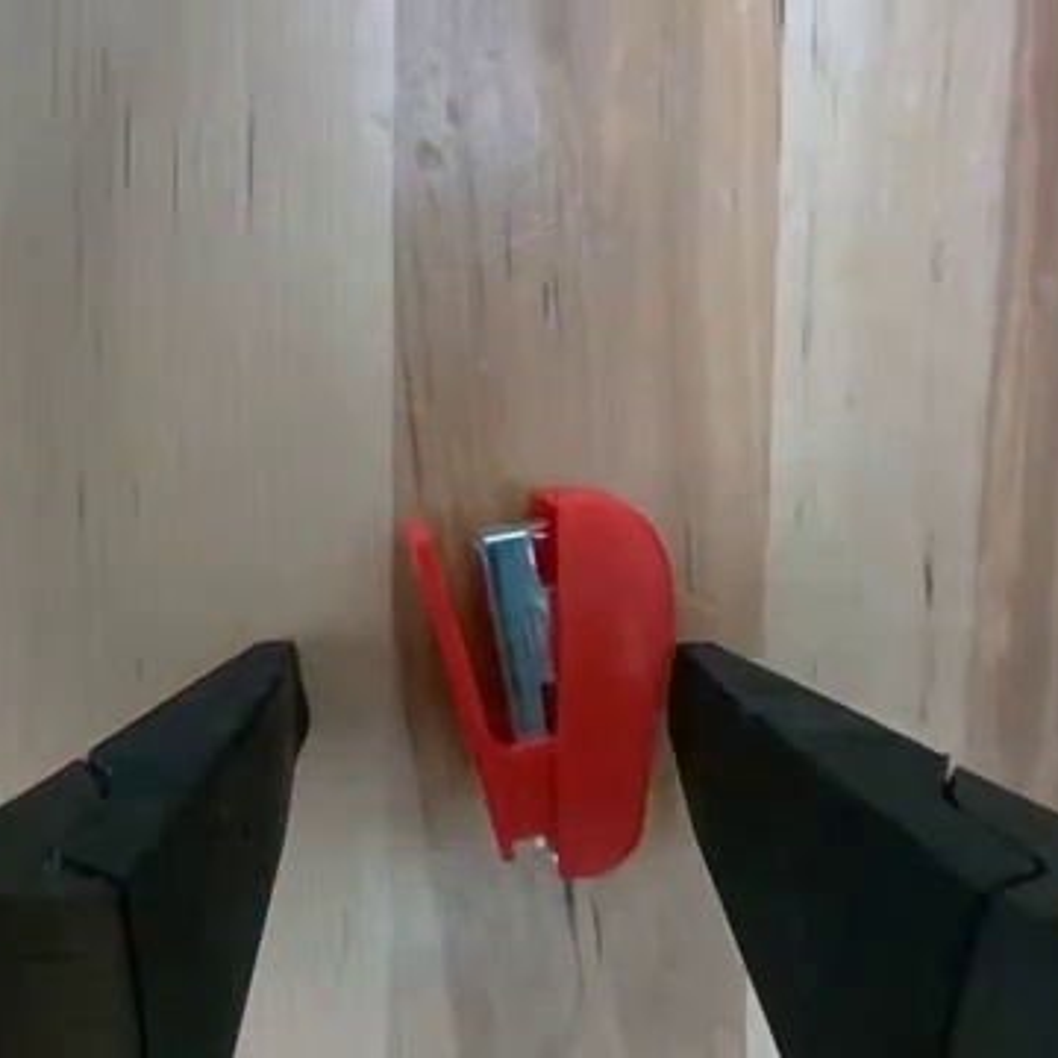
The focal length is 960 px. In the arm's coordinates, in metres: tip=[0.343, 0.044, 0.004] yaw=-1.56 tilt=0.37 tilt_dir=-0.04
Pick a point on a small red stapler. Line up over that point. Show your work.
Small red stapler: pixel (568, 683)
Going straight down, the gripper lands at: (488, 703)
Offset right in the picture ≈ 0.007 m
Offset up in the picture ≈ 0.004 m
Picture right, in the arm's axes = (cos(yaw), sin(yaw)) = (cos(-1.56), sin(-1.56)) = (0.011, -1.000)
Picture up, in the arm's axes = (-sin(yaw), cos(yaw)) = (1.000, 0.011)
Move = offset right × picture right + offset up × picture up = 0.007 × (0.011, -1.000) + 0.004 × (1.000, 0.011) = (0.004, -0.007) m
Target = tip + move = (0.343, 0.044) + (0.004, -0.007) = (0.347, 0.037) m
Distance to move = √(0.004² + (-0.007)²) = 0.008 m
Lined up to begin with (within 0.02 m)? 0.008 < 0.02, so yes
